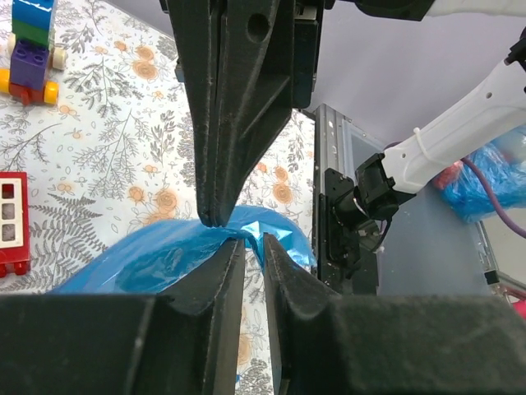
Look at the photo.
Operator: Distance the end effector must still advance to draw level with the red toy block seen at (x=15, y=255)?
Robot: Approximately 2.5 inches
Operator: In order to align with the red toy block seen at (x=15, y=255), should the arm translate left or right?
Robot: Left
